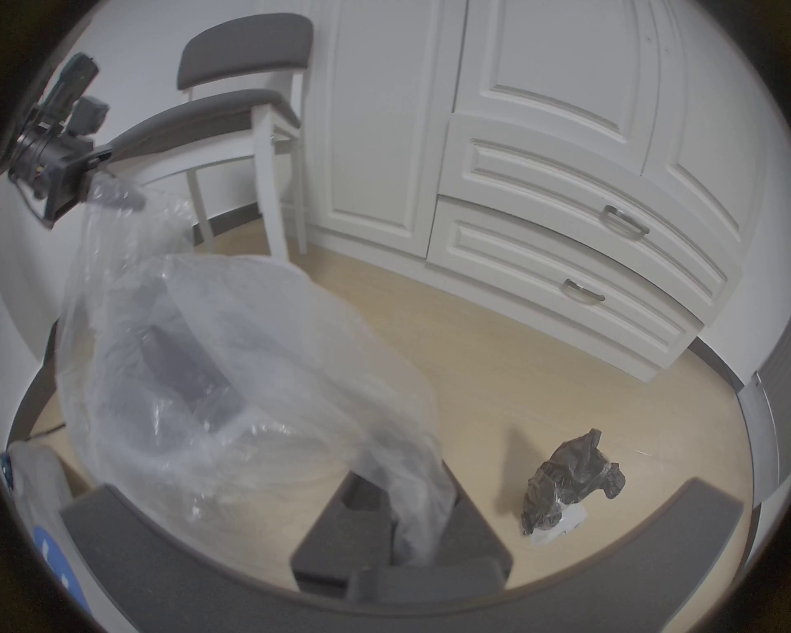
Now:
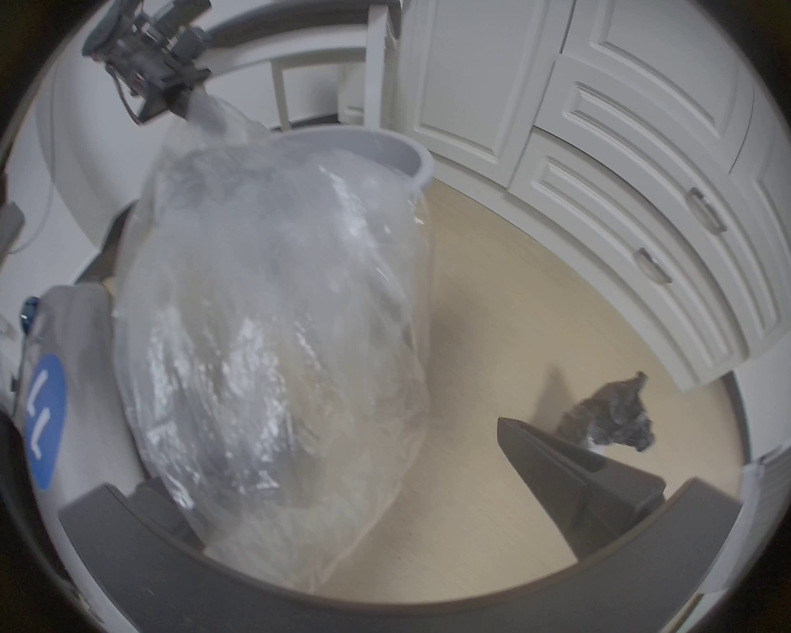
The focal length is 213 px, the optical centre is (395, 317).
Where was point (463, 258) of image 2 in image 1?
[396, 344]
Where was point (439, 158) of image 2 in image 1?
[357, 240]
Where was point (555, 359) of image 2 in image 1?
[511, 420]
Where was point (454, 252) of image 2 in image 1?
[386, 339]
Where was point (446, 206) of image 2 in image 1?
[371, 289]
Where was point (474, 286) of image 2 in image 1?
[413, 372]
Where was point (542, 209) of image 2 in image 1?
[463, 271]
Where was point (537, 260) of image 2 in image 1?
[469, 321]
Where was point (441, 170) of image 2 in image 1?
[362, 251]
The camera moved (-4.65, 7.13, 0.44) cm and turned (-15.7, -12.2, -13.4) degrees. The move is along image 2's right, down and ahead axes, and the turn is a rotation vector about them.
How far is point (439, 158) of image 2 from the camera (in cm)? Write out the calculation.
In image 1: (357, 240)
Lens distortion: too large to triangulate
Depth: about 56.2 cm
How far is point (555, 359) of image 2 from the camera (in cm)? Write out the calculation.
In image 1: (511, 420)
Lens distortion: too large to triangulate
Depth: about 33.0 cm
